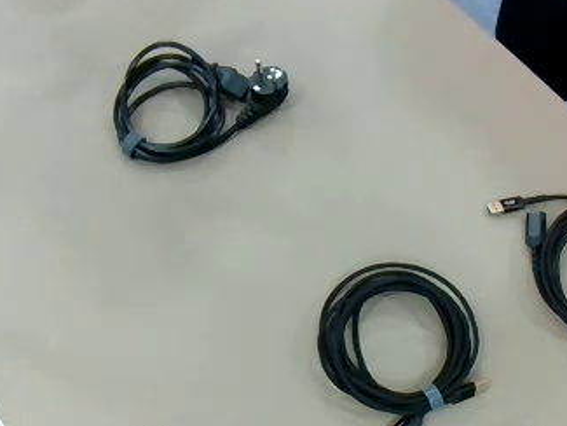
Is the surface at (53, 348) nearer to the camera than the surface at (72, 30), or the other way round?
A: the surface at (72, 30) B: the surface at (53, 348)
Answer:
B
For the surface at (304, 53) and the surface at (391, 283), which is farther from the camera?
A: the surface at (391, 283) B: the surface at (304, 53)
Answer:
B
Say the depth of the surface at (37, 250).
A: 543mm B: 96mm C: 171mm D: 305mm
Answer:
A
